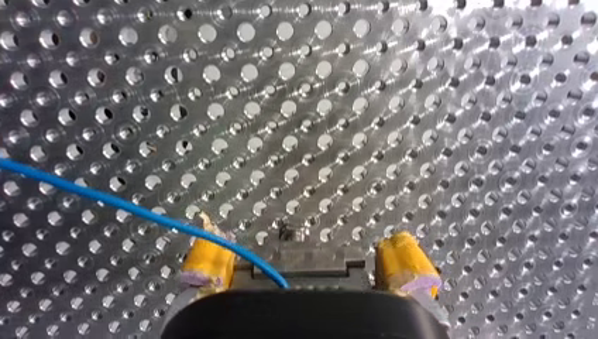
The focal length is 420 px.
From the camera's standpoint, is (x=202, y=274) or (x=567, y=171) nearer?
(x=202, y=274)

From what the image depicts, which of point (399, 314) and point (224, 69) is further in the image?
point (224, 69)

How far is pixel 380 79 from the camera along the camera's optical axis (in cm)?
23.2

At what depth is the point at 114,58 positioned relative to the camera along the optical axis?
0.225 metres

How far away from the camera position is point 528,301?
0.937ft

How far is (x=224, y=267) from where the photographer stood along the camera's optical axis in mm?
122

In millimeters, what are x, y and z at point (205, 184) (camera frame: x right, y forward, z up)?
(-56, 248, -2)

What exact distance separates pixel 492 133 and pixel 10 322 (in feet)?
1.060

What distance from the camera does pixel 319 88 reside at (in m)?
0.232

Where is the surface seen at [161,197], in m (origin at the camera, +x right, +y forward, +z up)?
(-0.082, 0.250, -0.009)

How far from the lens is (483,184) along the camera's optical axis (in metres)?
0.255

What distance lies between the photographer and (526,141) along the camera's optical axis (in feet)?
0.810

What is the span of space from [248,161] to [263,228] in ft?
0.141

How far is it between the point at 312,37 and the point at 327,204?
96 millimetres

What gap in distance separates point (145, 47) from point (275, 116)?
2.98 inches

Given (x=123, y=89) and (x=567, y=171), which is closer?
(x=123, y=89)

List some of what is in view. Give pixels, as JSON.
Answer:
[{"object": "blue cable", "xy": [106, 199]}]

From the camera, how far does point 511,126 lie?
0.243 metres
